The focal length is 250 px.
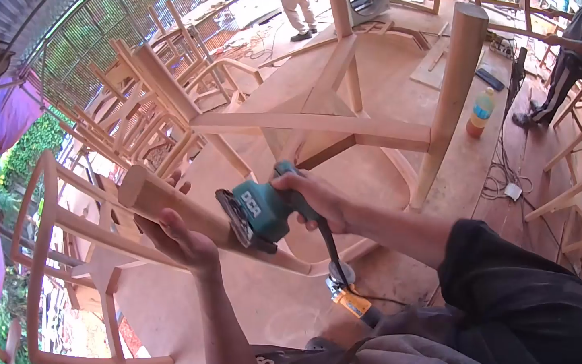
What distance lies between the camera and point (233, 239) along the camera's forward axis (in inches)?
13.94

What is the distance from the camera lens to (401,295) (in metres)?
0.670

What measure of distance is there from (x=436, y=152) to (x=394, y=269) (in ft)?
1.454

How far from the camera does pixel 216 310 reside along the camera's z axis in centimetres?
30.2

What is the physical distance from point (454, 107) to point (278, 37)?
334.3 cm

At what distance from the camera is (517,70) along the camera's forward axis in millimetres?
876

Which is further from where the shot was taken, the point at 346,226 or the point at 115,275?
the point at 115,275

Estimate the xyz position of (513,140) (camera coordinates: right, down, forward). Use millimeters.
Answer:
(1741, -351, 1346)

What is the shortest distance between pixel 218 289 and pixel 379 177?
2.436ft

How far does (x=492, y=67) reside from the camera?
892mm

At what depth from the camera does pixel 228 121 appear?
63.7cm

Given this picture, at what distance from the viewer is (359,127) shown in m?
0.505

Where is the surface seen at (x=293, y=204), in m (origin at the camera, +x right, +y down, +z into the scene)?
(0.004, 0.034, 0.376)

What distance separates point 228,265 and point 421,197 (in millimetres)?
731

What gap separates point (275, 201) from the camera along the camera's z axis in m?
0.370

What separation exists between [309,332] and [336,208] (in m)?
0.599

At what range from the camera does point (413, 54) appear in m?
1.027

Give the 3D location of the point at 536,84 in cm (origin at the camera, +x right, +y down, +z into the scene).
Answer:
(249.3, -108.3, 144.6)

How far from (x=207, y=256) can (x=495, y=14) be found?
7.673 ft
